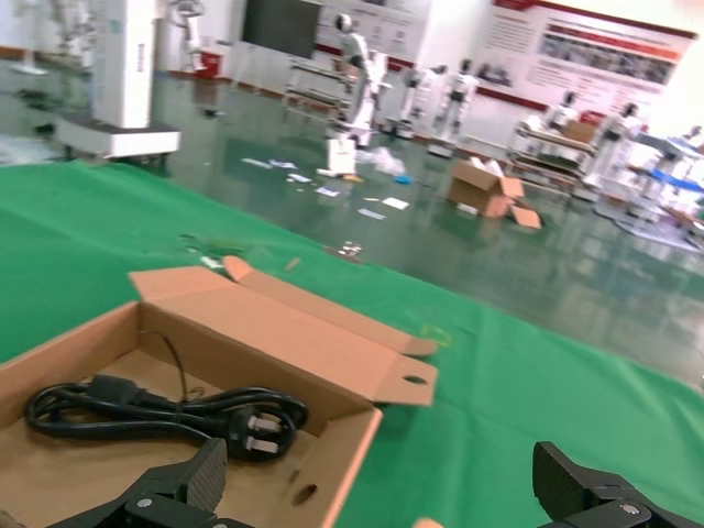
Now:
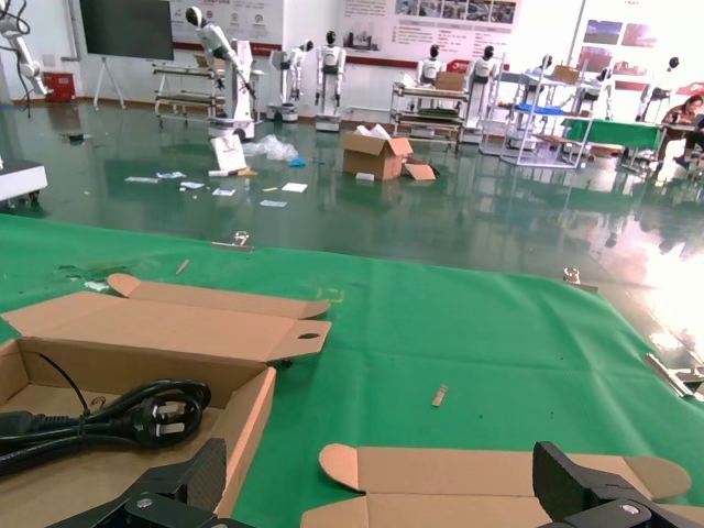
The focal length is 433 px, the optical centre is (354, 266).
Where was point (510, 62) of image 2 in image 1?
[650, 124]
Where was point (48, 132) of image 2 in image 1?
[189, 103]
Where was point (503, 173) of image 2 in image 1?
[614, 238]
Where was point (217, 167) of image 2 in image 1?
[326, 167]
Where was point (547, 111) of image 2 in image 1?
[682, 184]
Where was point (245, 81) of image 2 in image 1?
[373, 92]
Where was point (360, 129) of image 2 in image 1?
[473, 160]
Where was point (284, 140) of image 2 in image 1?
[394, 154]
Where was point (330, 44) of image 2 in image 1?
[463, 72]
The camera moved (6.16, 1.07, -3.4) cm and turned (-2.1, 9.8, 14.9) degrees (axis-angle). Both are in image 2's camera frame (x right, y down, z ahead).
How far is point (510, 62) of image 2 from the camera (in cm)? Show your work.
Match in image 1: (650, 124)
Lens distortion: small
With the camera's turn undone = (650, 124) rotated by (2.1, -9.8, -14.9) degrees = (513, 62)
Parallax in x = 513 - 510 = 3 px, too small to triangulate
Depth by eye ≈ 534.4 cm
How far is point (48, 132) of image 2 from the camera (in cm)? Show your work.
Match in image 1: (189, 103)
Lens distortion: small
With the camera's turn undone = (189, 103) rotated by (2.1, -9.8, -14.9) degrees = (51, 132)
Parallax in x = 51 - 48 = 3 px, too small to triangulate
Depth by eye ≈ 453.9 cm
